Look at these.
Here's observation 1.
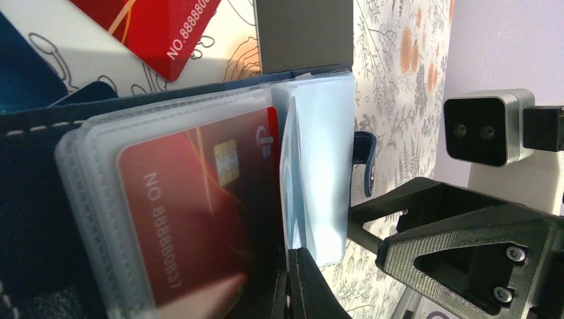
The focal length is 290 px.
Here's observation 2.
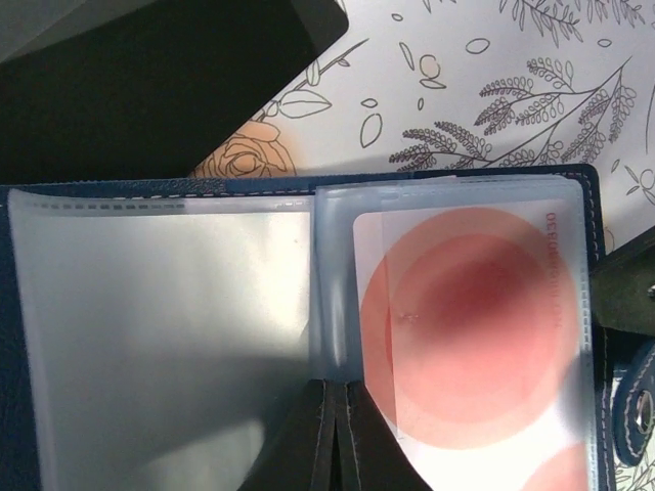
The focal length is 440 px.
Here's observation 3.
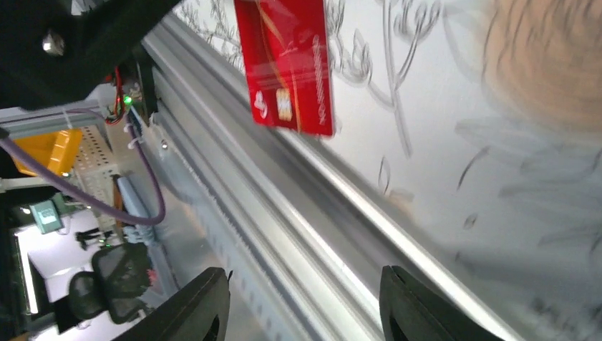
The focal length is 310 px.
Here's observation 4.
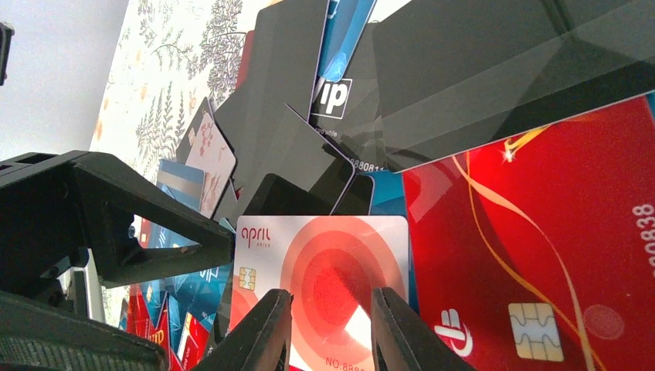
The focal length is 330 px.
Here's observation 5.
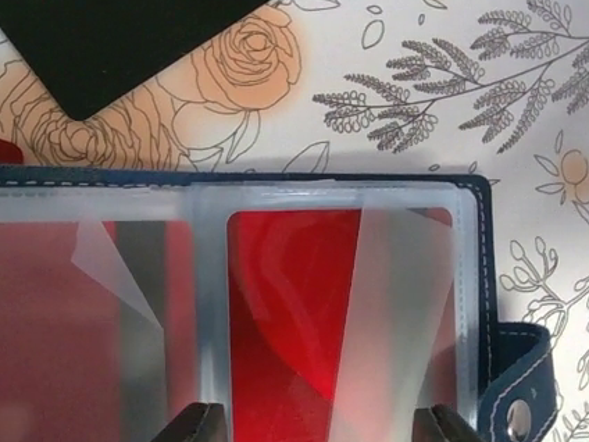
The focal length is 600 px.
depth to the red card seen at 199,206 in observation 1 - 3.1 inches
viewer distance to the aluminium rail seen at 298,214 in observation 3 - 5.4 inches
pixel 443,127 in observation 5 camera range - 6.2 inches
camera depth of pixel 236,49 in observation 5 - 5.4 inches
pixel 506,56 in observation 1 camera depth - 19.8 inches
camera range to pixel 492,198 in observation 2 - 3.8 inches
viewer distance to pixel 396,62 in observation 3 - 3.1 inches
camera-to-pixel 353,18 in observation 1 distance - 6.4 inches
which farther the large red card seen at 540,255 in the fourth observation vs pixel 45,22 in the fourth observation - pixel 45,22 in the fourth observation
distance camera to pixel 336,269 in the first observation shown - 7.5 inches
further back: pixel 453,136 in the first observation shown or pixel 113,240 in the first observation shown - pixel 453,136 in the first observation shown
